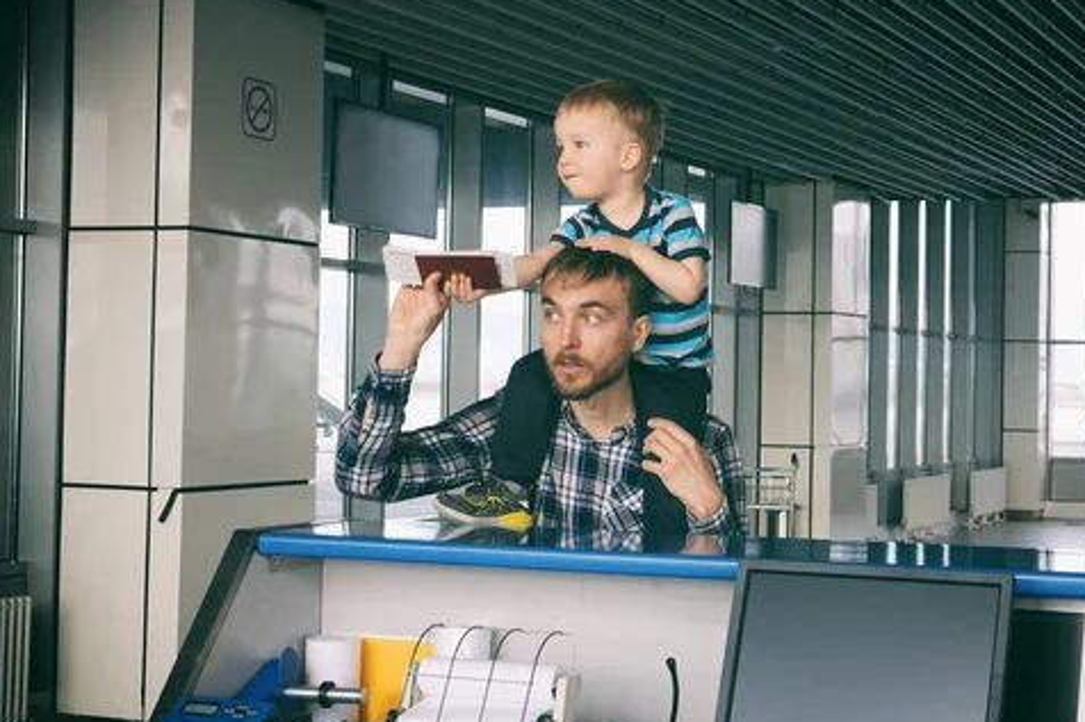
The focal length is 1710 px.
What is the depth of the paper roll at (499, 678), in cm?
323.6
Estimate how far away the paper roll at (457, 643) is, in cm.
341.2
